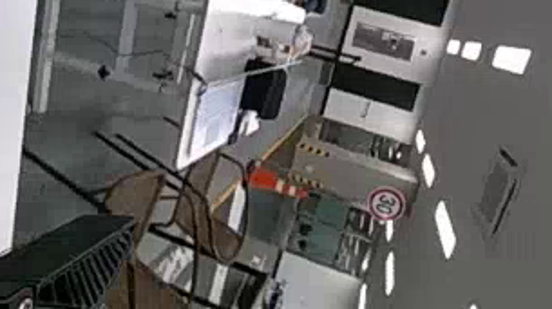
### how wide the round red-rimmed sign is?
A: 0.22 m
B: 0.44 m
B

